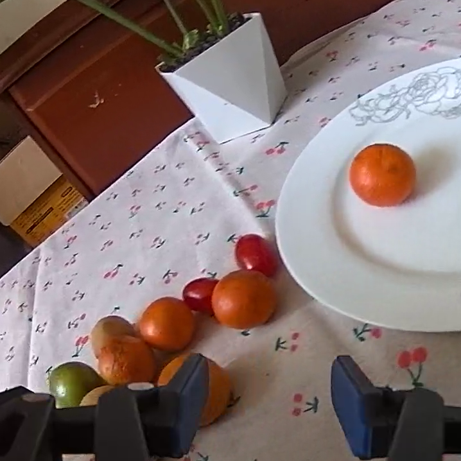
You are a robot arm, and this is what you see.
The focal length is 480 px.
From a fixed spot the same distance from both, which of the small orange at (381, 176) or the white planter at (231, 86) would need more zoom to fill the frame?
the small orange
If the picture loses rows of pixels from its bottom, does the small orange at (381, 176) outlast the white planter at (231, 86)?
no
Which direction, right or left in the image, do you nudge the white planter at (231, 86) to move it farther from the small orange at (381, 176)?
left
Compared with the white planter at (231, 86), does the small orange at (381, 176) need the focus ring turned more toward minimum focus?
yes
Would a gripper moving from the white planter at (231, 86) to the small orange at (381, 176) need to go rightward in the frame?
yes
